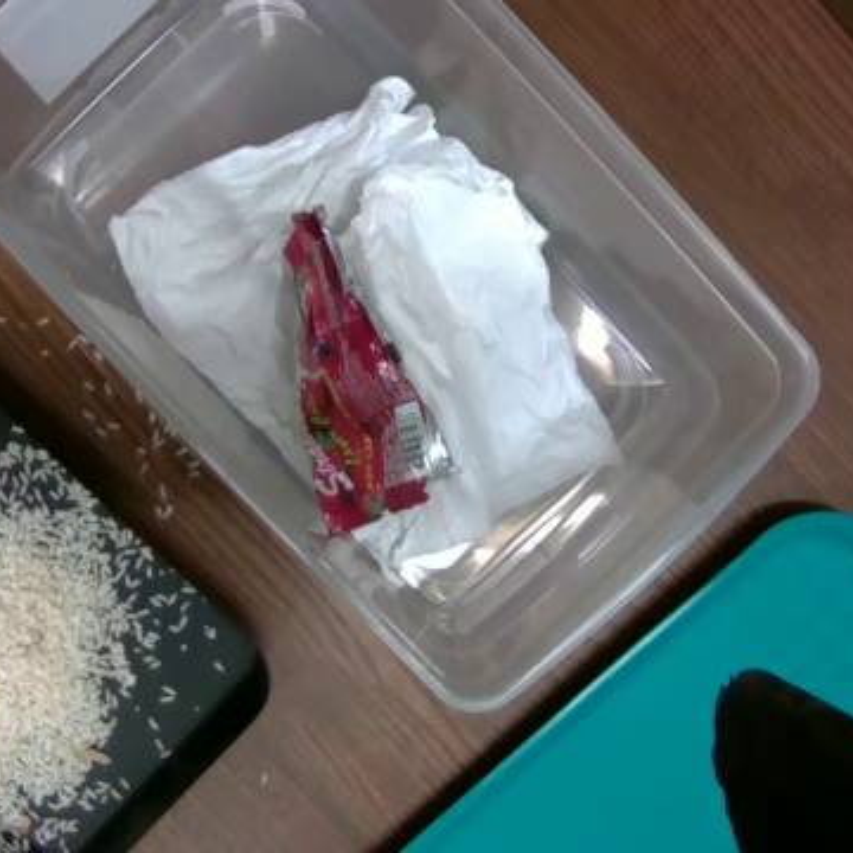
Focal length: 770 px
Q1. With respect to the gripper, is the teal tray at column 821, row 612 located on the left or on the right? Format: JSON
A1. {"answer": "right"}

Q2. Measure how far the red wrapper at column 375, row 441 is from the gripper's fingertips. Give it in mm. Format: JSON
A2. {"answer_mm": 230}

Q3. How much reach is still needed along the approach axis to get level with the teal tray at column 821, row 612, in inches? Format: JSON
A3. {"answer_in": 9.2}

